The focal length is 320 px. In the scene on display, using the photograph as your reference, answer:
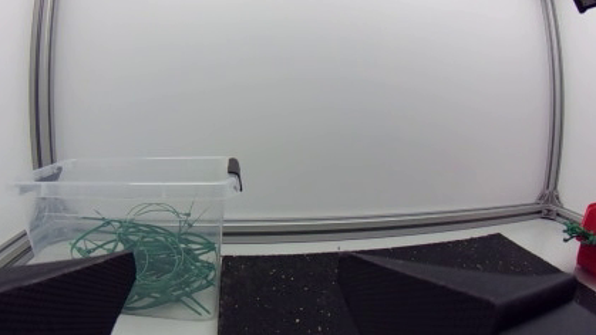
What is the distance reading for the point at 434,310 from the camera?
0.057 m

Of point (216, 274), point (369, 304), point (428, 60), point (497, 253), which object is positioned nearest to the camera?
point (369, 304)

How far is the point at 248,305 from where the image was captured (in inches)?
14.38

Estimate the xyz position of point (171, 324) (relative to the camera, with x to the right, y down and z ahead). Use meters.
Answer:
(-0.142, 0.187, 0.326)

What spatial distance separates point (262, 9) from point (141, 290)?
524 mm

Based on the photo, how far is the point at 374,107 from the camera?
2.123 ft

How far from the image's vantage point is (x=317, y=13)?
23.15 inches

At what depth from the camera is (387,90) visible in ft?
2.122

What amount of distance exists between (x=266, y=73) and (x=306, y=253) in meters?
0.335

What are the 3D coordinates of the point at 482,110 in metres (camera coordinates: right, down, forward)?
(0.474, -0.143, 0.712)

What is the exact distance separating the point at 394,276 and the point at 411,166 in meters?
0.659

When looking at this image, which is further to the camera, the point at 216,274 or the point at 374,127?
the point at 374,127

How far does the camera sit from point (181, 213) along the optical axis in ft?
0.990

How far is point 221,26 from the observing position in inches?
21.86

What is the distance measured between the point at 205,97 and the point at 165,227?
0.334 metres

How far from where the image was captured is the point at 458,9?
65.3cm

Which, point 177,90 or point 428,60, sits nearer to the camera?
point 177,90
